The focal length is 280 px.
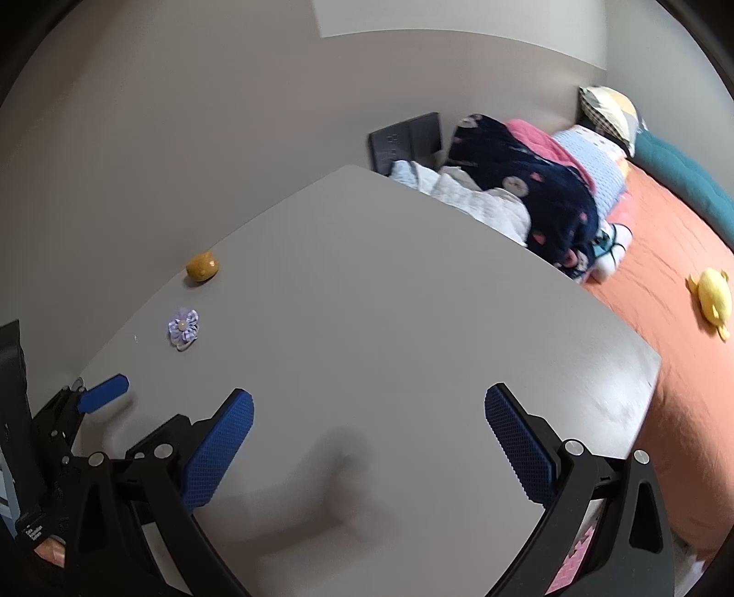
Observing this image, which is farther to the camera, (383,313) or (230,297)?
(230,297)

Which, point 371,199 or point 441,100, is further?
point 441,100

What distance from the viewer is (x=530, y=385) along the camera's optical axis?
0.181m

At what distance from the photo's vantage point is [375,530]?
14.2cm

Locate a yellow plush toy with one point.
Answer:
[712, 299]

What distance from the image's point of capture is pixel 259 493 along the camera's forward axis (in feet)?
0.537

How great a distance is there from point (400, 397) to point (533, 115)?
988mm

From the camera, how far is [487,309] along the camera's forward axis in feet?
0.733

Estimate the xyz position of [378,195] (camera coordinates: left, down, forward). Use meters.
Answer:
(-0.012, -0.148, 0.342)

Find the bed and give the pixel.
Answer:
[678, 348]

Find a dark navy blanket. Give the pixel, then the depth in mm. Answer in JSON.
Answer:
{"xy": [542, 202], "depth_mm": 345}

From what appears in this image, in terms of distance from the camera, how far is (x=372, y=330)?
230 millimetres

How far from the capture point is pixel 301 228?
0.327 metres

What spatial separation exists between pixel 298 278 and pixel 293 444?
0.526 feet

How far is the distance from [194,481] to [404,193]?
35.3 cm

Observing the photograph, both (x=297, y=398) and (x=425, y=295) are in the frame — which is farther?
(x=425, y=295)

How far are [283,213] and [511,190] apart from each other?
0.346 m

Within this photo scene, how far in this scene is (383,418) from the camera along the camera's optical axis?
18.8 cm

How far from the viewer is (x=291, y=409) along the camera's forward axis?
0.201 meters

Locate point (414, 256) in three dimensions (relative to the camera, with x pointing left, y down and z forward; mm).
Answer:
(-44, -53, 271)
